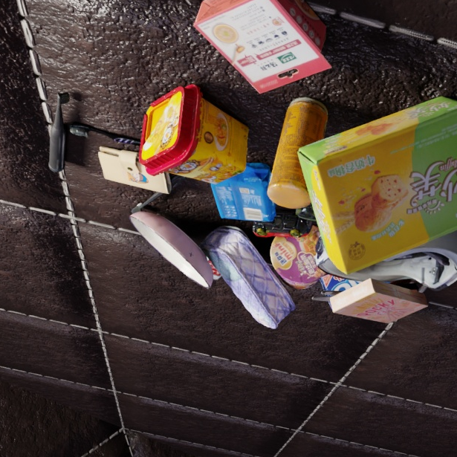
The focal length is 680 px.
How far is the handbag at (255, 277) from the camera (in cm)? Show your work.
Edges: (214, 230), (282, 320)
Actual size ~ 20.7 cm
Size in pixels = sqrt((282 - 214)**2 + (320 - 230)**2) = 113 px
Depth = focal length * actual size / size in pixels = 680 * 20.7 / 113 = 124.6 cm
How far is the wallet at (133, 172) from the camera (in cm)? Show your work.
Edges: (98, 160), (170, 177)
Actual size ~ 12.2 cm
Size in pixels = sqrt((170 - 98)**2 + (177 - 160)**2) = 74 px
Depth = focal length * actual size / size in pixels = 680 * 12.2 / 74 = 112.1 cm
